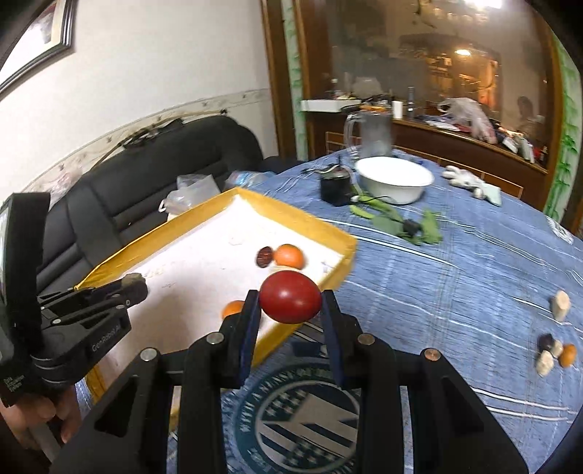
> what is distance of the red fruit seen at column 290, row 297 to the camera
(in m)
about 0.101 metres
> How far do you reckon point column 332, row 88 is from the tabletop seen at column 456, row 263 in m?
about 1.205 metres
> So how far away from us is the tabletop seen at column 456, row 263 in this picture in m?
about 0.235 metres
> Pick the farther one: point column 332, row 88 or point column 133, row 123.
point column 332, row 88
